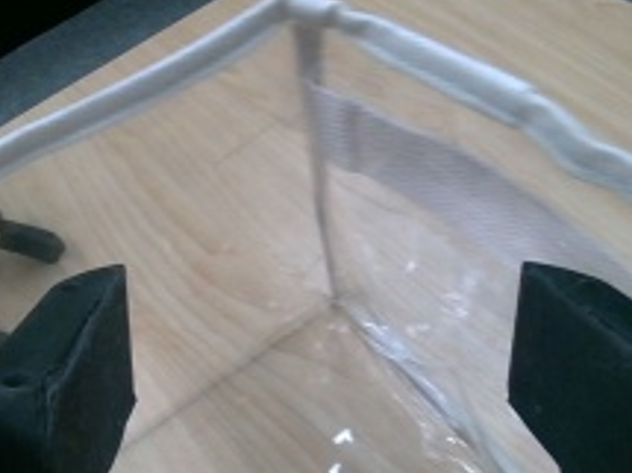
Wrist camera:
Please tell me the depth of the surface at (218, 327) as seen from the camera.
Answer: 36.3 centimetres
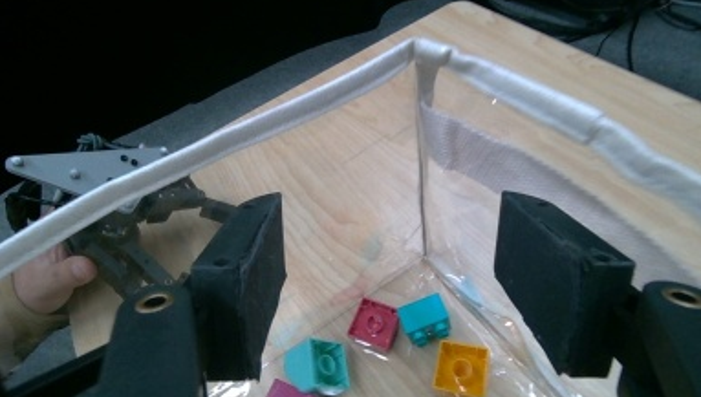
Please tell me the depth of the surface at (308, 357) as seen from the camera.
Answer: 26.9 centimetres
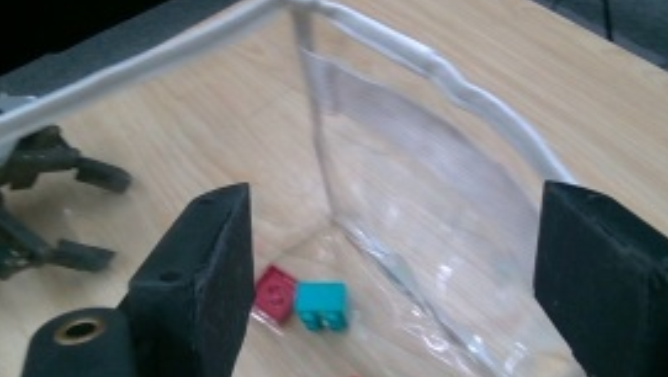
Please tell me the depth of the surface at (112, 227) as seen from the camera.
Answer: 42.9 centimetres
